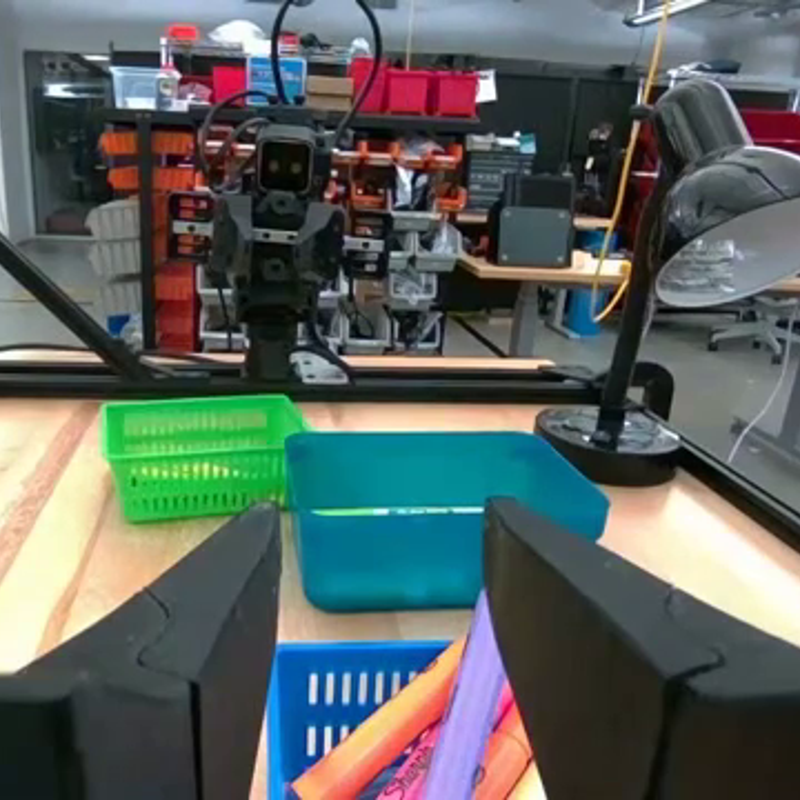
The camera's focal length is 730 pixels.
gripper move toward the purple marker at (458, 756) (cm): 4.3 right, then 15.0 down, then 9.7 forward
horizontal and vertical fingertip correction for the orange marker at (403, 710) (cm): 2.7 right, then 15.0 down
the blue basket at (387, 490) forward distance from tips along the gripper's axis (cm): 36.6
forward end effector travel left to the orange marker at (403, 710) (cm): 11.9
